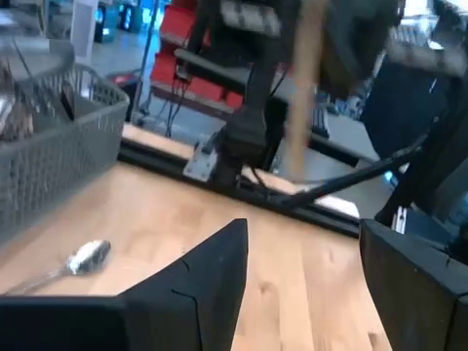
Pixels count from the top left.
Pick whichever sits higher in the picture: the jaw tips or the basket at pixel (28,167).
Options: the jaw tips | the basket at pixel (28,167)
the basket at pixel (28,167)
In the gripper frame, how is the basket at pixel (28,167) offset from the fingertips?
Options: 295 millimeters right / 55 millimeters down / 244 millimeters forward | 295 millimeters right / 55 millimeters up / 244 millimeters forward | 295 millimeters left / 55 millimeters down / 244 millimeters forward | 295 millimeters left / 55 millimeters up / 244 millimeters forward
295 millimeters left / 55 millimeters down / 244 millimeters forward
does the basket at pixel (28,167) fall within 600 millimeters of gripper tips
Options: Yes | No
Yes
